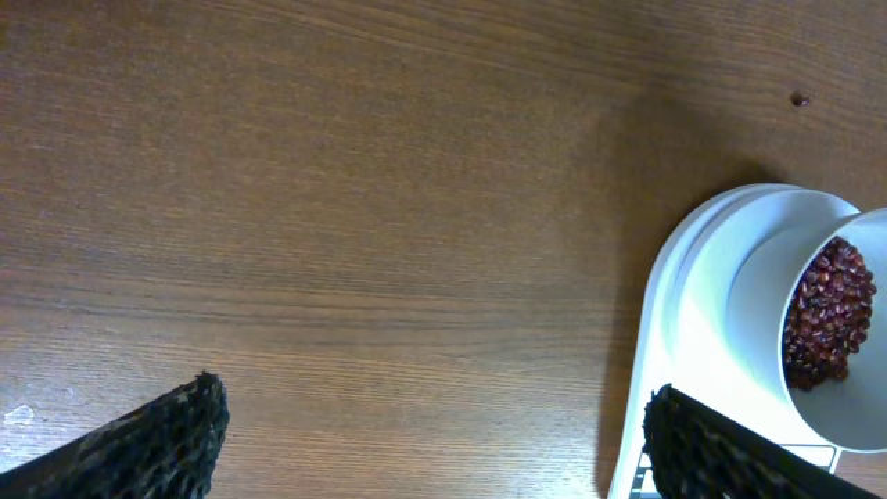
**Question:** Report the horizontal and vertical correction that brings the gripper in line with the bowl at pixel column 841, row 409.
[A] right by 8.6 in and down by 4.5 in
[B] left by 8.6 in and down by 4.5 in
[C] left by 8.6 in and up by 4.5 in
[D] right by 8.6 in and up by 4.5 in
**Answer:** A

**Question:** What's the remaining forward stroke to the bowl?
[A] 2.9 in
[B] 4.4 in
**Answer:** B

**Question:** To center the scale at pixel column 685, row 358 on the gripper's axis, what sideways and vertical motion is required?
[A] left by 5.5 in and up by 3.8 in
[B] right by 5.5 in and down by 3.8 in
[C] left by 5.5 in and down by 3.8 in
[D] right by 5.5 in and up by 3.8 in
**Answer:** B

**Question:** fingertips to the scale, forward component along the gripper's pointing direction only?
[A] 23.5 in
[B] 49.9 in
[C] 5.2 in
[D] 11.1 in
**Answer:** C

